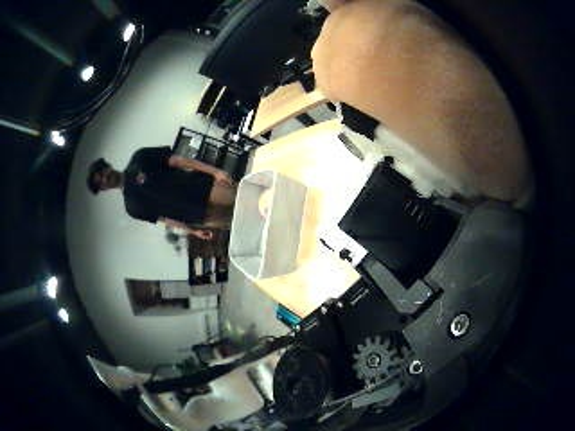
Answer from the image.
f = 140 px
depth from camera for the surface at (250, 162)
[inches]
About 100.1 inches from the camera.
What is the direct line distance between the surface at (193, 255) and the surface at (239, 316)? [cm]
Best guess: 146.1 centimeters.
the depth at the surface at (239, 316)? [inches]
Maybe 82.5 inches.
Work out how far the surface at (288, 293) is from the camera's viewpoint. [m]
The camera is 0.477 meters from the surface at (288, 293).
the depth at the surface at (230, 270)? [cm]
I'd say 248.9 centimeters.
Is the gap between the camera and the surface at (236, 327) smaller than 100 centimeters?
nope
